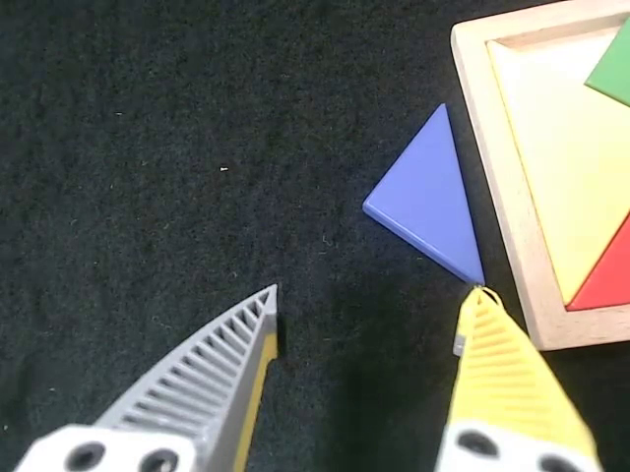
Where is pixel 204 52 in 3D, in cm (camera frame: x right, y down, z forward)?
(-4.2, -7.4, 18.7)

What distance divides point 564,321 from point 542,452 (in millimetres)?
71

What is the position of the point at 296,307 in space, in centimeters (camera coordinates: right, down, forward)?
(-0.3, 2.6, 15.2)

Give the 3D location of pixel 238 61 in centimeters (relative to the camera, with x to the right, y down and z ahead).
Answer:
(-2.7, -6.9, 18.4)

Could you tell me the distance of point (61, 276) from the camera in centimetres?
16.8

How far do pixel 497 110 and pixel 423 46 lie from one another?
40mm

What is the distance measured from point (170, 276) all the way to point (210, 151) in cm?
5.0

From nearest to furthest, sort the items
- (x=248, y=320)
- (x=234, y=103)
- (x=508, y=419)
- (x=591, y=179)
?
1. (x=508, y=419)
2. (x=248, y=320)
3. (x=591, y=179)
4. (x=234, y=103)

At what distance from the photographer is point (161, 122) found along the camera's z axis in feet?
0.593

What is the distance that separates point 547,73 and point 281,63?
9.8cm

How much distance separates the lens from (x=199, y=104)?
18.1 centimetres

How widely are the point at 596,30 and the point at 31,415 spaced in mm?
243

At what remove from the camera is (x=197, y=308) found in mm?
157

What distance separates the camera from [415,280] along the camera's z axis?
0.148 meters

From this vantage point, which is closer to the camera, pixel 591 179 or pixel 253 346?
pixel 253 346

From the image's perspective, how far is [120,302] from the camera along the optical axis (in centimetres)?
16.2

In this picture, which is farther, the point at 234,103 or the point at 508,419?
the point at 234,103

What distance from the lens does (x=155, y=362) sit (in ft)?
0.506

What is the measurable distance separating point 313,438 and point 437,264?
6.8 centimetres

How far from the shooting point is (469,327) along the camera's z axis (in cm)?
11.9

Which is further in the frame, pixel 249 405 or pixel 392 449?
pixel 392 449

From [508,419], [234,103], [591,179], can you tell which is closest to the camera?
[508,419]

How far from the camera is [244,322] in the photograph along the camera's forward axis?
0.118m
